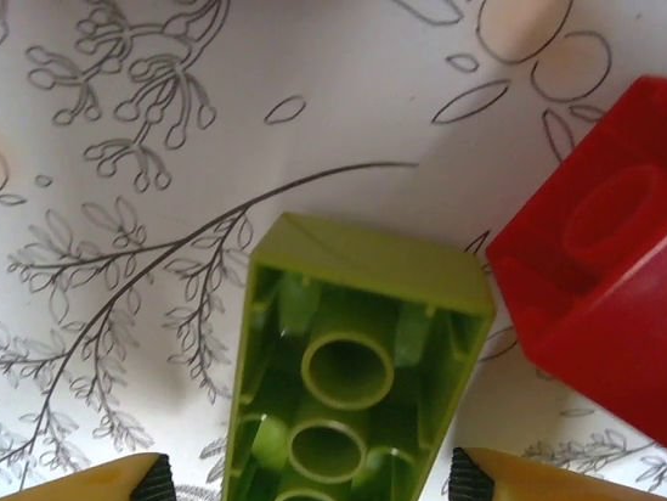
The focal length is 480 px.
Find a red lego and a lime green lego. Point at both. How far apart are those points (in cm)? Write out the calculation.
Red lego: at (592, 260), depth: about 5.0 cm
Lime green lego: at (366, 321), depth: about 6.8 cm
Offset in the image plane: about 2.3 cm
Depth offset = 6.8 - 5.0 = 1.8 cm
Distance = sqrt(offset in the image plane^2 + depth offset^2) = sqrt(2.3^2 + 1.8^2) = 2.9 cm
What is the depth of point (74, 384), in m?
0.109
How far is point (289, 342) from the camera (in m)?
0.085
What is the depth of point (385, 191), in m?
0.076
